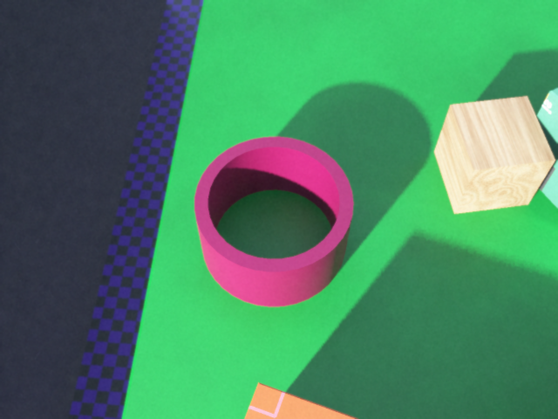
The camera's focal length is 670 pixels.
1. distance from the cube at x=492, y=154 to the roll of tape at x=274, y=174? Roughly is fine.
about 13 cm
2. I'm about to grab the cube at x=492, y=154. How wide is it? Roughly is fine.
about 7 cm
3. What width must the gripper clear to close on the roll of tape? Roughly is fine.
about 9 cm
